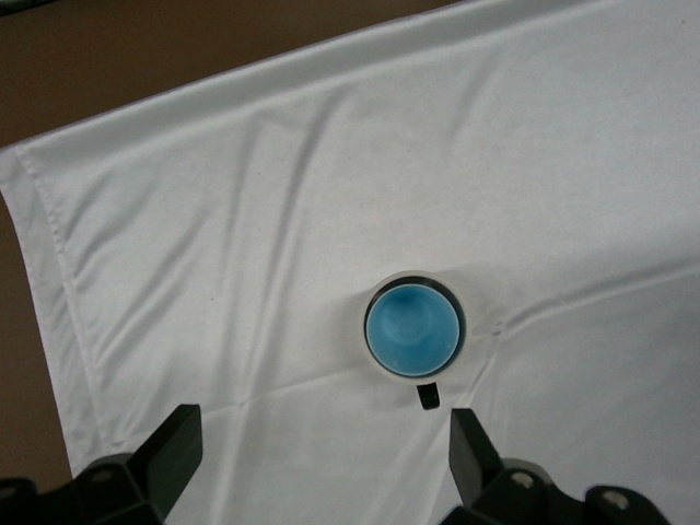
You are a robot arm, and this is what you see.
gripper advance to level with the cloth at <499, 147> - 28.6 centimetres.
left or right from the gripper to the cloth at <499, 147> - Right.
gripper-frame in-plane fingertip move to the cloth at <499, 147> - Right: 16.0 centimetres / up: 16.2 centimetres.
